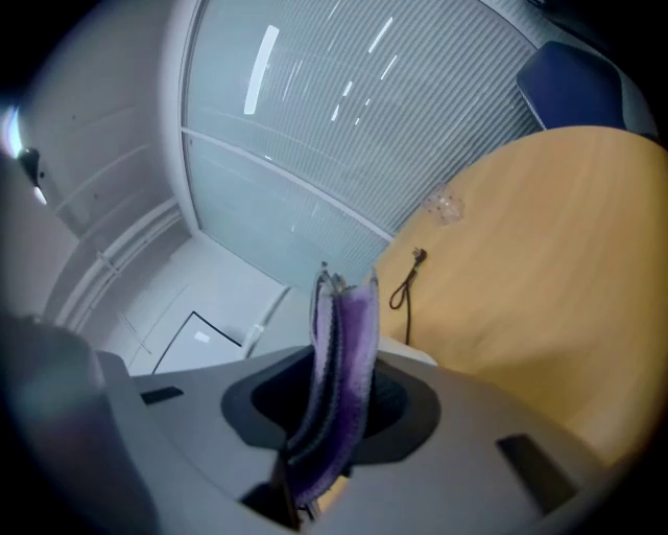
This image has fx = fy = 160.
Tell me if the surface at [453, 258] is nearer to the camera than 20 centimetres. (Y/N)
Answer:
N
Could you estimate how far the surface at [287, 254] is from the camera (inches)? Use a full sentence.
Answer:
The surface at [287, 254] appears at a camera distance of 48.1 inches.
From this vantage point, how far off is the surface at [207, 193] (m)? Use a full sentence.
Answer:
The distance between the lens and the surface at [207, 193] is 1.058 metres.
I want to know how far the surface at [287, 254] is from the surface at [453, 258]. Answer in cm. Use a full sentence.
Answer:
Measured in 3D, the distance from the surface at [287, 254] to the surface at [453, 258] is 112.3 centimetres.
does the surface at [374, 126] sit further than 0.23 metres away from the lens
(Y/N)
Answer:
Y
